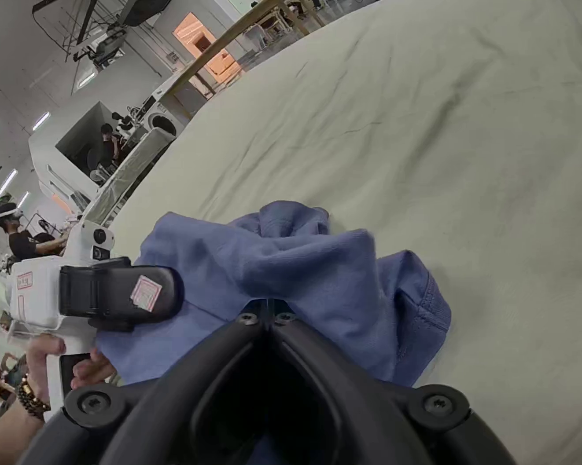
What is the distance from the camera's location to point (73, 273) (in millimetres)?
146

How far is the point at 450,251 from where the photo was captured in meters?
0.115

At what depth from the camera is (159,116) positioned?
7.637ft

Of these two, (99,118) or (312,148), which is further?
(99,118)

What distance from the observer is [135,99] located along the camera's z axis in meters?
5.600

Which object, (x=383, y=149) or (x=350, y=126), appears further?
(x=350, y=126)

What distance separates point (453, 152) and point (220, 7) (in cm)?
753.3

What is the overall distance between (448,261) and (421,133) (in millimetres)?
108

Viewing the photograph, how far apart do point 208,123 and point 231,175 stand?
1.726ft

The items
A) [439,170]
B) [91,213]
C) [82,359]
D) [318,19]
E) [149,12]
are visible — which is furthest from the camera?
[149,12]

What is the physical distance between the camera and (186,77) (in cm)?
185.0

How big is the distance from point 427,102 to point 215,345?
23.5 cm

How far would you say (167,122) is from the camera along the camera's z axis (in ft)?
7.836

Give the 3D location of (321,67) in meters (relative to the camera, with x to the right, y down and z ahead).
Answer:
(0.064, -0.308, 0.400)

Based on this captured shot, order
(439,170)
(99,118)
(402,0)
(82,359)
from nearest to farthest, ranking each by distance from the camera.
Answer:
(439,170)
(82,359)
(402,0)
(99,118)

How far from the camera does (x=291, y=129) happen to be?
310 millimetres

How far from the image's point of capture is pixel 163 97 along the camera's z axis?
2091mm

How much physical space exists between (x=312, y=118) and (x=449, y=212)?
0.728 feet

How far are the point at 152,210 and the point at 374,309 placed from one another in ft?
1.853

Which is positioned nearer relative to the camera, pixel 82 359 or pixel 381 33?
pixel 82 359

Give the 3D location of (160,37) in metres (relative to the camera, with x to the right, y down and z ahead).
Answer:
(-4.035, -5.991, 5.382)

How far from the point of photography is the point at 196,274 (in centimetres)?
14.0

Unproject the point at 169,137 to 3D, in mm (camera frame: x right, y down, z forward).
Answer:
(-1065, -814, 1906)
